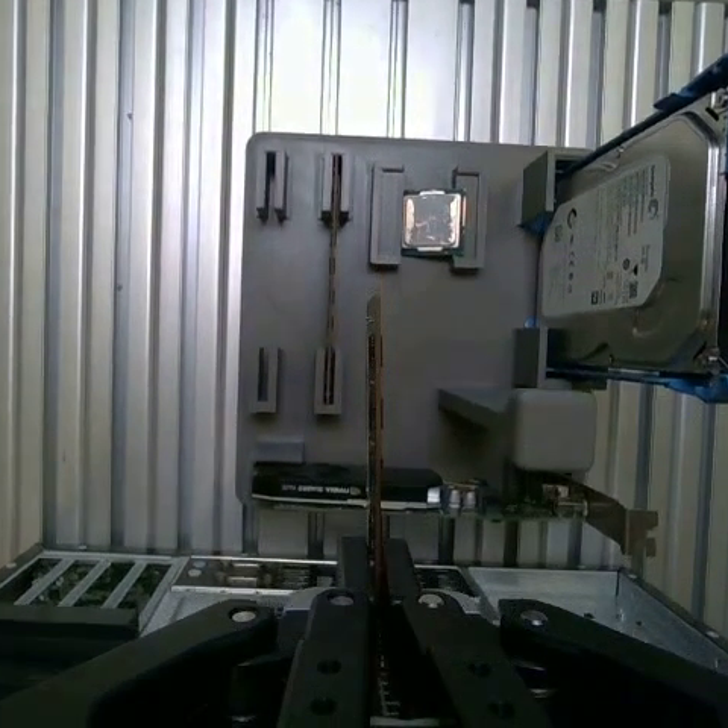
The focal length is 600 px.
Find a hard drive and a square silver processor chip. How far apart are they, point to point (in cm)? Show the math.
Hard drive: pixel (648, 288), depth ≈ 23.7 cm
Square silver processor chip: pixel (431, 211), depth ≈ 33.4 cm
Gap in the image plane ≈ 9.0 cm
Depth gap = 33.4 - 23.7 = 9.7 cm
Total distance = sqrt(gap in the image plane^2 + depth gap^2) = sqrt(9.0^2 + 9.7^2) = 13.2 cm
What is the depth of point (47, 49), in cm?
33.9
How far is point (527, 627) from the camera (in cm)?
10.7
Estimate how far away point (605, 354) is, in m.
0.271
